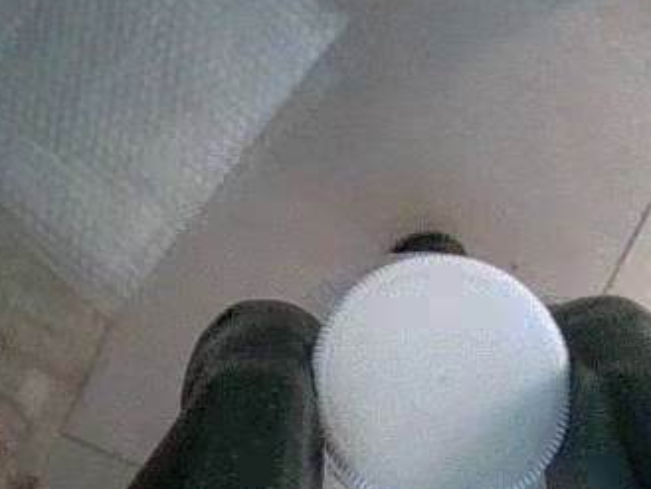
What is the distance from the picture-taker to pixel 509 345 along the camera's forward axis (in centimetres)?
8.2

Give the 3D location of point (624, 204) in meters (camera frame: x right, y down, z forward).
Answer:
(0.233, -0.031, 0.611)

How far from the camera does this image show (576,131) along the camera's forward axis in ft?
1.98

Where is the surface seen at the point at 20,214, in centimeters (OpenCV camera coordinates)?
(-22.7, -2.2, 61.6)

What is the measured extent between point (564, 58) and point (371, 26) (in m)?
0.15

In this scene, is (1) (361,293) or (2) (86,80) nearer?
(1) (361,293)

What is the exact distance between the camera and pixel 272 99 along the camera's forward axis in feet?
1.95

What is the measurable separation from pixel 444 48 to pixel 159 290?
281 mm

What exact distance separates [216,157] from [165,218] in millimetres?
61

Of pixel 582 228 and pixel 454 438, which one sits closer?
pixel 454 438

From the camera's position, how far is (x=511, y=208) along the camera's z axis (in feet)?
2.01

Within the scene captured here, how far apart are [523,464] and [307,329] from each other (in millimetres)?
27

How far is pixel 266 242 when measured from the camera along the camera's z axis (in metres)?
0.62

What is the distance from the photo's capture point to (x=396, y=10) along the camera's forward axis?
58.4 cm

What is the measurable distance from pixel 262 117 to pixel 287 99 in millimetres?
23

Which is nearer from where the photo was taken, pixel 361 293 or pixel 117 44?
pixel 361 293

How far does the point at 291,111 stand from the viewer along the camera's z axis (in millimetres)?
597

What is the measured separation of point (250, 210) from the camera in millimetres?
611

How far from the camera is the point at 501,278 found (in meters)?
0.09

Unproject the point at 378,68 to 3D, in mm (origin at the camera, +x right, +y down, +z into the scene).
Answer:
(40, -128, 592)

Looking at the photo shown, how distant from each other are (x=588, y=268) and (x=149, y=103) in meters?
0.36
